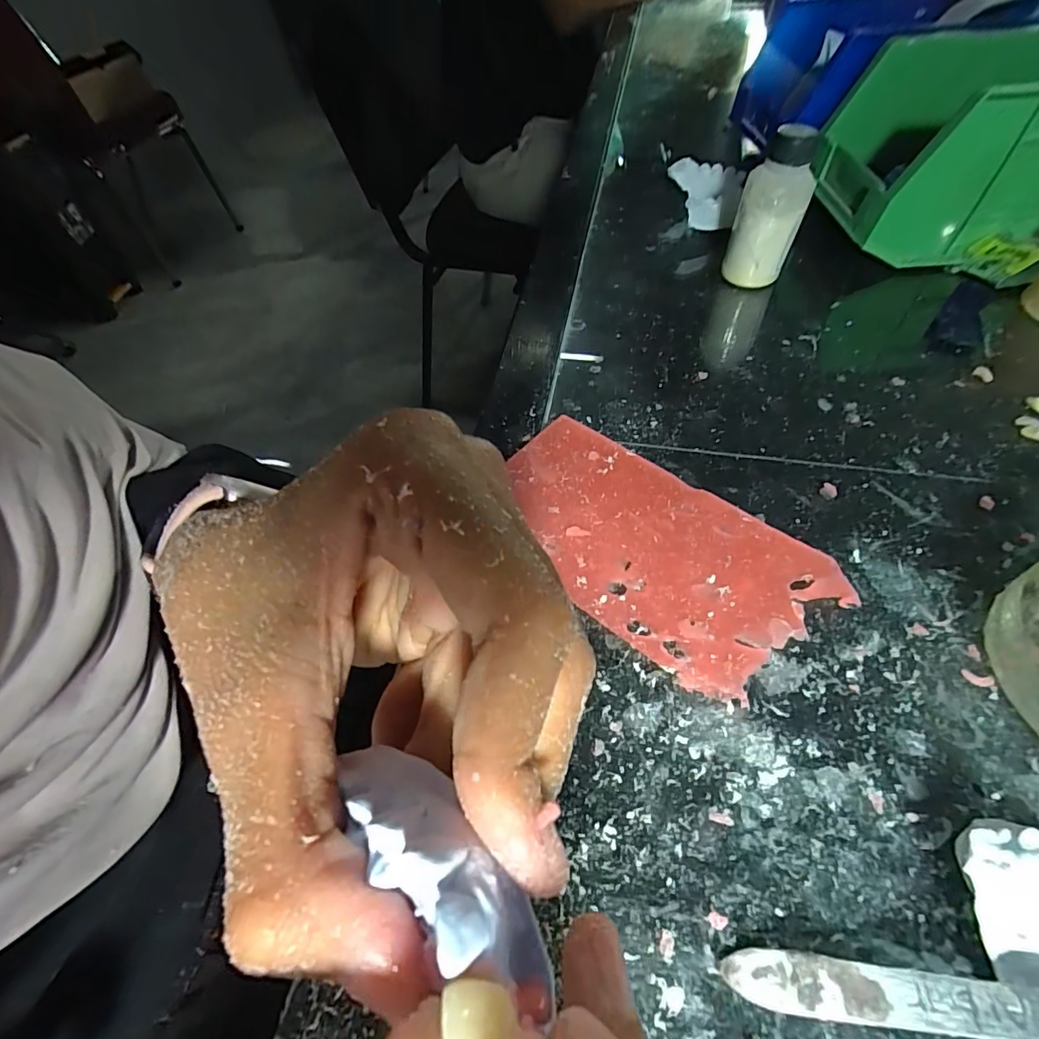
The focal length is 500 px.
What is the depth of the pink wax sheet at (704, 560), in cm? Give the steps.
Endpoints: (532, 438), (849, 606)
Actual size ≈ 14.5 cm
Size in the image = √((849 − 532)² + (606 − 438)²) = 359 px
Distance = focal length × actual size ÷ size in the image = 500 × 14.5 ÷ 359 = 20.2 cm
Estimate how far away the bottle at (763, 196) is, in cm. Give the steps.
Endpoints: (805, 125), (743, 289)
Actual size ≈ 9.8 cm
Size in the image = √((805 − 743)² + (289 − 125)²) = 175 px
Distance = focal length × actual size ÷ size in the image = 500 × 9.8 ÷ 175 = 28.0 cm
